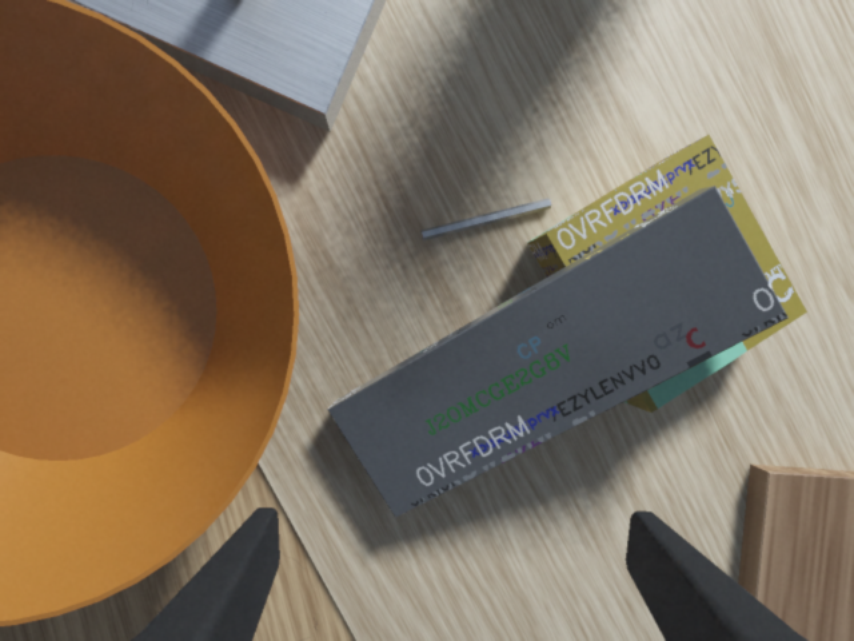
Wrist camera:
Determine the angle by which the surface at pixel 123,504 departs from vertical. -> around 42 deg
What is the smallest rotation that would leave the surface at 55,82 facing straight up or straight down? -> around 49 deg
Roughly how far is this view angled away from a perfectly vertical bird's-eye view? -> around 5 deg
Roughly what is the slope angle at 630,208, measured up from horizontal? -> around 0 deg
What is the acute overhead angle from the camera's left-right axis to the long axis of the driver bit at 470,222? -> around 15 deg
